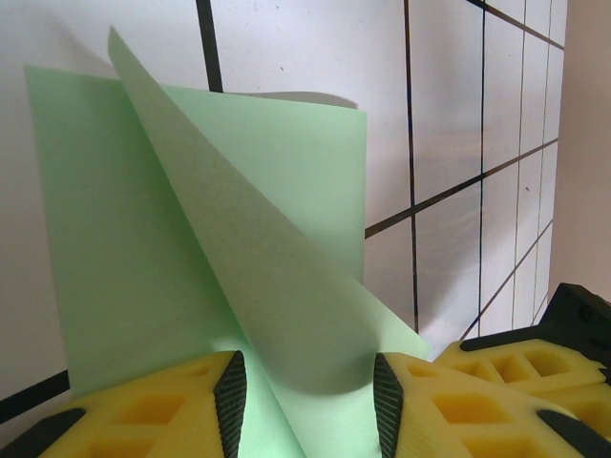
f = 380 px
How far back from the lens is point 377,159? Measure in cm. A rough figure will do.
That's 15 centimetres.
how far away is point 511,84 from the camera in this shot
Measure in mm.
Point 511,84 sits about 278 millimetres away.
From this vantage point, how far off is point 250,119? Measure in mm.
It's about 97 millimetres away.
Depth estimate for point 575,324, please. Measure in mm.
I'd estimate 143 millimetres.
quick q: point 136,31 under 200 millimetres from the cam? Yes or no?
Yes
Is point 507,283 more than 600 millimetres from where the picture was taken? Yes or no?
No
